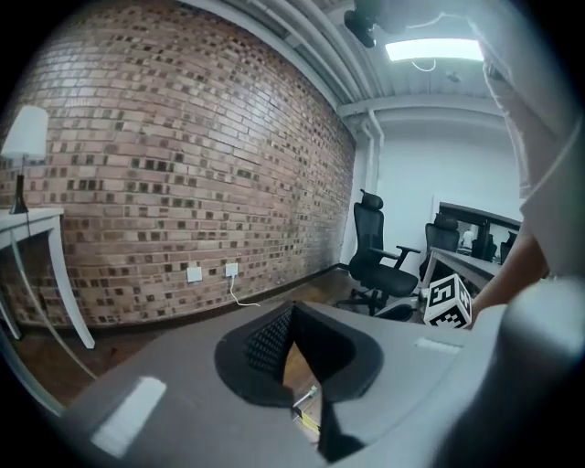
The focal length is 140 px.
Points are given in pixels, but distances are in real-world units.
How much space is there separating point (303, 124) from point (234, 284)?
5.150 ft

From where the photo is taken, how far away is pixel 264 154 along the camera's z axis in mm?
930

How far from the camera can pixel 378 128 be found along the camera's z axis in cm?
148.7

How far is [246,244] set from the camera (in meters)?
0.975

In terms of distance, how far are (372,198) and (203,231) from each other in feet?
4.847

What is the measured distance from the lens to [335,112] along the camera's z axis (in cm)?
151.8

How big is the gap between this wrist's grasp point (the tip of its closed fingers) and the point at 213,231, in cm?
83.2

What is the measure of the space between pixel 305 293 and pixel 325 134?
187.4cm

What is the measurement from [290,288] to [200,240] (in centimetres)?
105.5

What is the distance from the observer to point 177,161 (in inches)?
21.70

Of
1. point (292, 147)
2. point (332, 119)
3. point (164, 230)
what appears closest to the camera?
point (164, 230)

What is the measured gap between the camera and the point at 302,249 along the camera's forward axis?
149.8cm

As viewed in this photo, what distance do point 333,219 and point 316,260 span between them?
2.057 ft

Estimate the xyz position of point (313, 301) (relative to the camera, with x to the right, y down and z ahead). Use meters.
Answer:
(0.216, 0.685, 1.285)

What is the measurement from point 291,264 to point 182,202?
109.7 centimetres

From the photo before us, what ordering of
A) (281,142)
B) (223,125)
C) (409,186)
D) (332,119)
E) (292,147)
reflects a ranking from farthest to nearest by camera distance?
1. (409,186)
2. (332,119)
3. (292,147)
4. (281,142)
5. (223,125)

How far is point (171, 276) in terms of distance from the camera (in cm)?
62.3

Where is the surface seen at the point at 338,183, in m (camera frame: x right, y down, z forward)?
(0.676, -0.713, 1.856)

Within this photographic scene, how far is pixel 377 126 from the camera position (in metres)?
1.458

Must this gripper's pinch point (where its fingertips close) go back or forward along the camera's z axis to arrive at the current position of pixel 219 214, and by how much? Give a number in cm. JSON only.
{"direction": "forward", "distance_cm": 68.3}

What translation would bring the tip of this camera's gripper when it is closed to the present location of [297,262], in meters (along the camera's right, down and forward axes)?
(0.058, 0.275, 1.372)

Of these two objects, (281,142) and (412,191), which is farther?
(412,191)

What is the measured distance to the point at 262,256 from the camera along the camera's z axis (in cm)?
110.7

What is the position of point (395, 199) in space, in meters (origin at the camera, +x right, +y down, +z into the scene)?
(1.551, -0.496, 1.744)

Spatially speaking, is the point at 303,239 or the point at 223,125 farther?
the point at 303,239

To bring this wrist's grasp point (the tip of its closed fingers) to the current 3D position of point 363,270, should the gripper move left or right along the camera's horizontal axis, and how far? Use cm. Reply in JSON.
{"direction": "right", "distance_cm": 58.2}

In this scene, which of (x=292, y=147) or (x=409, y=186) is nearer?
(x=292, y=147)
